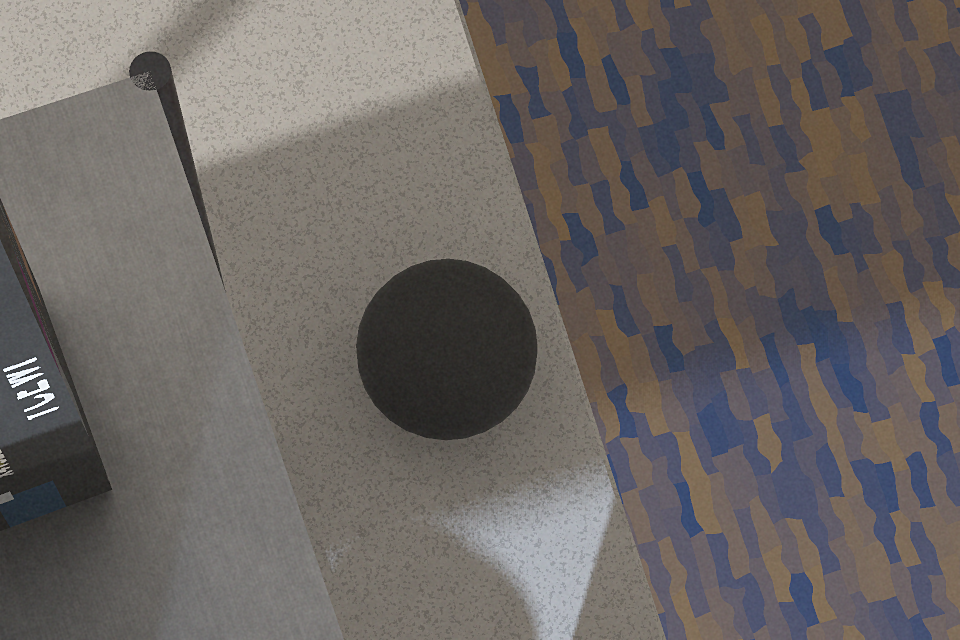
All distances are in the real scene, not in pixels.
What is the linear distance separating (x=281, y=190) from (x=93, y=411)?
451 mm

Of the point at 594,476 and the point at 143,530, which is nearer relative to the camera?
the point at 143,530

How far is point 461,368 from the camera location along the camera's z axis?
1.19 meters

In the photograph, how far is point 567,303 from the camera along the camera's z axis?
2.17 metres

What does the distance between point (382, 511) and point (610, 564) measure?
0.09 meters

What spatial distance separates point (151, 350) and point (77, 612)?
68mm

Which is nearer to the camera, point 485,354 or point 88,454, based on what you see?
point 88,454

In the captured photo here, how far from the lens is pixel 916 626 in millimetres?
2108

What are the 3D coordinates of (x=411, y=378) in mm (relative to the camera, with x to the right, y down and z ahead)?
(-25, 21, 1188)

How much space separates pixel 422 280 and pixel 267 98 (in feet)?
0.41

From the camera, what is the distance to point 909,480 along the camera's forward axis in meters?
2.13

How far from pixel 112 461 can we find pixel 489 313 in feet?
1.26

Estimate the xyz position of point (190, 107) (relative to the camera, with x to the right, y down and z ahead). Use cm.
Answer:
(-11.2, -8.2, 127.9)

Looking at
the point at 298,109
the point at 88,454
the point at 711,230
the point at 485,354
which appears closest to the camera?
the point at 88,454

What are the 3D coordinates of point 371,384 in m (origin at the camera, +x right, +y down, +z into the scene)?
(-0.039, 0.023, 1.203)

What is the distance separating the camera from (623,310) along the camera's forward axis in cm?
216.6

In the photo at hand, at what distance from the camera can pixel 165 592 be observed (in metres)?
0.81

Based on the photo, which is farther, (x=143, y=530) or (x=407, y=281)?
(x=407, y=281)

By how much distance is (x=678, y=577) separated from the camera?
2.12m

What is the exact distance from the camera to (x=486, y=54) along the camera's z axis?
87.20 inches

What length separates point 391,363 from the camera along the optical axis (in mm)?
1191

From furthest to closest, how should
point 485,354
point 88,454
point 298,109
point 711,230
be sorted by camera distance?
point 711,230, point 298,109, point 485,354, point 88,454
